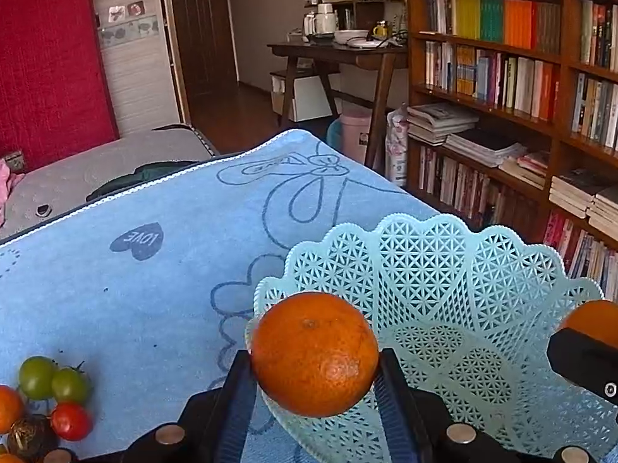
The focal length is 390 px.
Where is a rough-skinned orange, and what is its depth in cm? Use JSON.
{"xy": [315, 349], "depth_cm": 10.5}
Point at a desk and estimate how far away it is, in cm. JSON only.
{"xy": [351, 58], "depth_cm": 163.4}
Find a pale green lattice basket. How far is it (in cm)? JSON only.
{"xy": [445, 248], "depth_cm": 28.4}
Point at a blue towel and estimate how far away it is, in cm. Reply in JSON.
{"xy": [128, 299], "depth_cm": 31.7}
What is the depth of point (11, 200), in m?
1.48
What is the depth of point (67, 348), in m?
0.27
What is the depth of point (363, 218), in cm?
39.2
